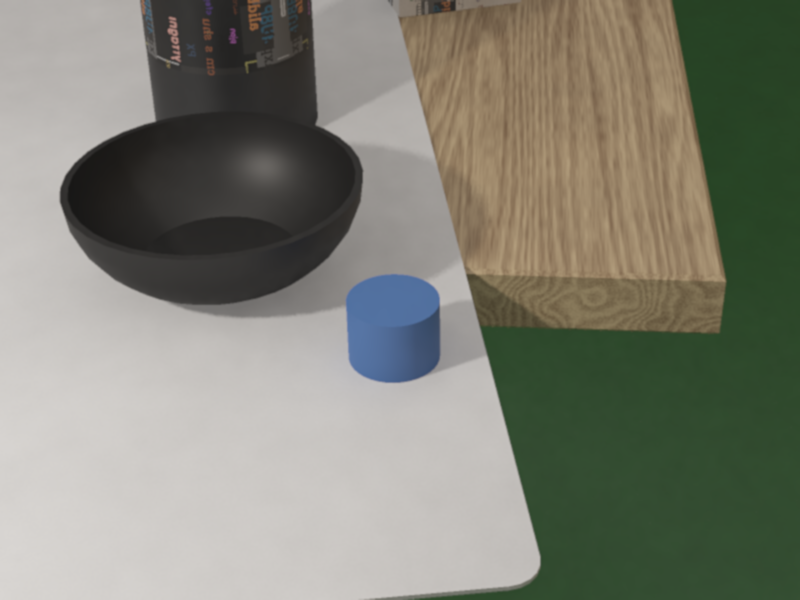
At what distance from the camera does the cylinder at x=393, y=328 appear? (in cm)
48.4 centimeters
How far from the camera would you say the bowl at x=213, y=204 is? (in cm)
58.8 centimeters
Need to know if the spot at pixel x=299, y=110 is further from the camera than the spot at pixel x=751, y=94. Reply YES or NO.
NO
